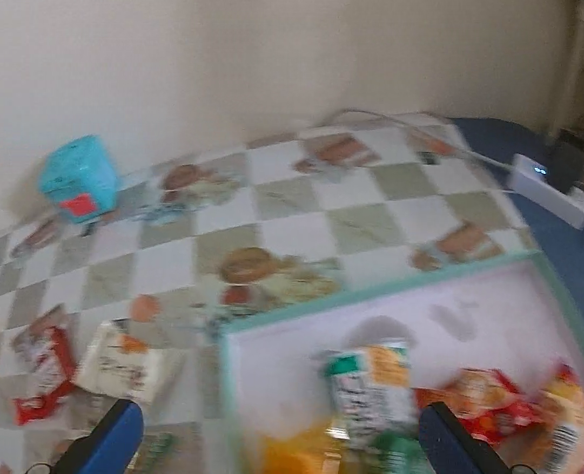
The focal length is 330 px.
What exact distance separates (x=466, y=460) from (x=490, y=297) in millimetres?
228

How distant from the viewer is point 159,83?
1.163ft

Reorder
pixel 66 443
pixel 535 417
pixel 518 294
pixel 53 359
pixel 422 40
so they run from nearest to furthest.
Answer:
pixel 535 417
pixel 66 443
pixel 53 359
pixel 518 294
pixel 422 40

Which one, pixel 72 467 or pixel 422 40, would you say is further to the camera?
pixel 422 40

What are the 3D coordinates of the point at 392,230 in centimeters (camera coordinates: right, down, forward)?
(9.6, -0.9, 31.1)

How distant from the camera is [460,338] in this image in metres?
0.232

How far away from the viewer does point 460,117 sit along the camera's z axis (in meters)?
0.460

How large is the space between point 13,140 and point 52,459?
411 millimetres

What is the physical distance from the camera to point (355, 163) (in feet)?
1.261

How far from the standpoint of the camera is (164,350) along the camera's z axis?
0.792ft

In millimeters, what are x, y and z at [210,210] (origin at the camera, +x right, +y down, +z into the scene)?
(-87, -31, 356)

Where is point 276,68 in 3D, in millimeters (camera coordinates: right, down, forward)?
(-16, -211, 375)

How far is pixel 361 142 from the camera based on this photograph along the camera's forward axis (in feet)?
1.322

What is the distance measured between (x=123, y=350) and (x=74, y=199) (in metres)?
0.222

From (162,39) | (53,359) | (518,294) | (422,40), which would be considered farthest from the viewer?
(422,40)

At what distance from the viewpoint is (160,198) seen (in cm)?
38.5

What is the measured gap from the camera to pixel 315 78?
0.392 m

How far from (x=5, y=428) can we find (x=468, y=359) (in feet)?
1.461

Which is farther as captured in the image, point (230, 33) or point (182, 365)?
point (230, 33)

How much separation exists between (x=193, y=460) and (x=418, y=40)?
0.518 meters

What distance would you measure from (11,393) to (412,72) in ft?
2.042

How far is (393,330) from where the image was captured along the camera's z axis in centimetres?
24.2

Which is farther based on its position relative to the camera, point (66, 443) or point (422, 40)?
point (422, 40)
